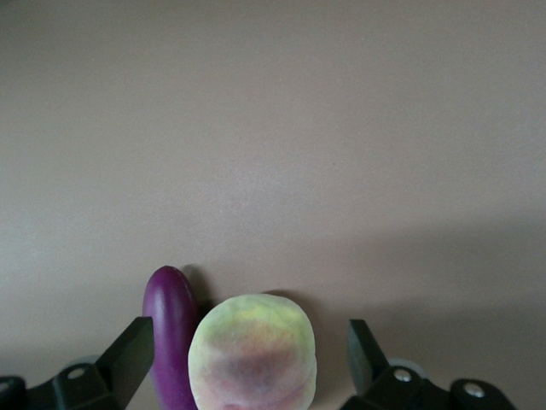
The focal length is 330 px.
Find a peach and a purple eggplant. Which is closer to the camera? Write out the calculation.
Peach: pixel (251, 358), depth ≈ 16.5 cm
Purple eggplant: pixel (169, 298), depth ≈ 21.2 cm
Depths: 16.5 < 21.2
Closer to the camera: peach
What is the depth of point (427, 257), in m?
0.204
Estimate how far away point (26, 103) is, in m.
0.288
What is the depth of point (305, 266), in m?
0.223
